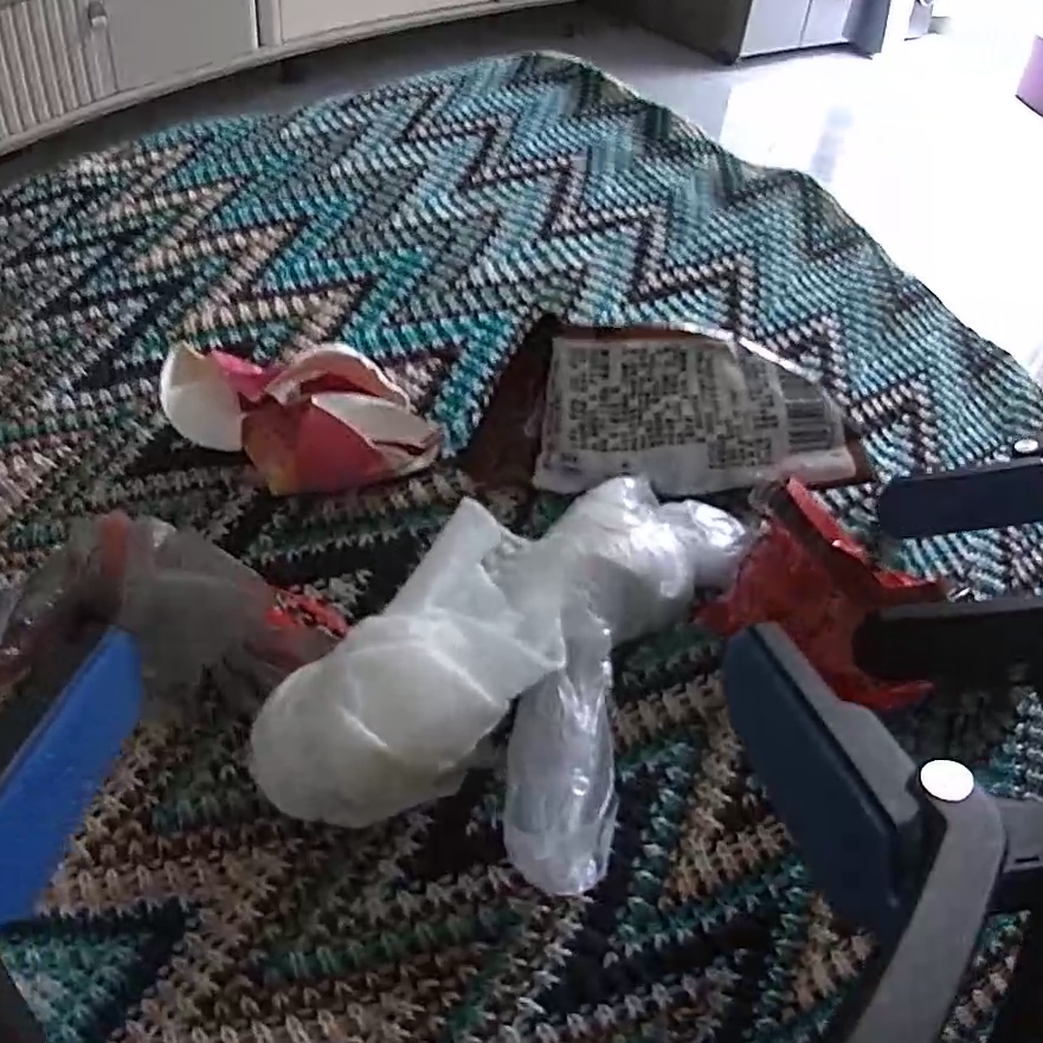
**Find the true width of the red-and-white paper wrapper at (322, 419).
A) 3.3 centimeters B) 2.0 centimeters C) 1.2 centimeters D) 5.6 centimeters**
A

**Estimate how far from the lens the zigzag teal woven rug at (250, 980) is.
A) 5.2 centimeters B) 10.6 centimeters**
B

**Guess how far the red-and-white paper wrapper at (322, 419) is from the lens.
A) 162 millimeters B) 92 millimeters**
A

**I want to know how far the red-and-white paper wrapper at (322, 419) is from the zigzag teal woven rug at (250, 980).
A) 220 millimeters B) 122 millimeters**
B

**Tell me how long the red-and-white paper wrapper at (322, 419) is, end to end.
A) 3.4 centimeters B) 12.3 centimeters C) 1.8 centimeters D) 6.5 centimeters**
D

